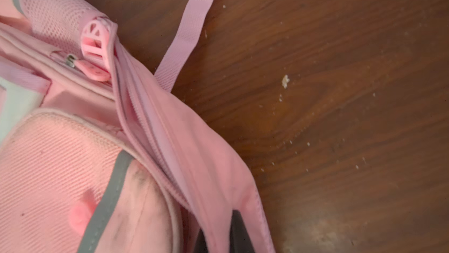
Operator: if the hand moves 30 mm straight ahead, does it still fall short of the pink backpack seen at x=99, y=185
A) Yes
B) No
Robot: B) No
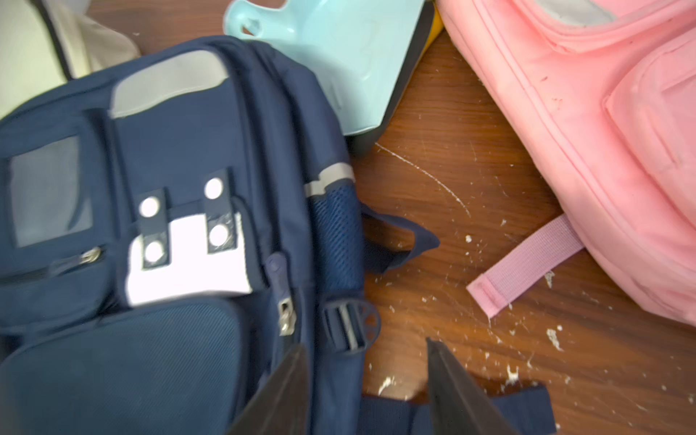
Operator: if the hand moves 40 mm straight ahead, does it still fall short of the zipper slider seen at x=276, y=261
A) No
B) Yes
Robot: B) Yes
